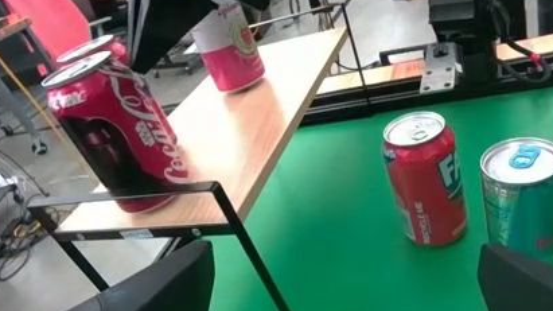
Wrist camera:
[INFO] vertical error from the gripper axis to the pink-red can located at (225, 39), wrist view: Up by 1.6 inches.
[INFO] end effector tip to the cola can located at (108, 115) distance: 10.2 inches.
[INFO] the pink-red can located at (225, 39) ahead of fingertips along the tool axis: 16.5 inches.
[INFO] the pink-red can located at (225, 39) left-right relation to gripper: Left.
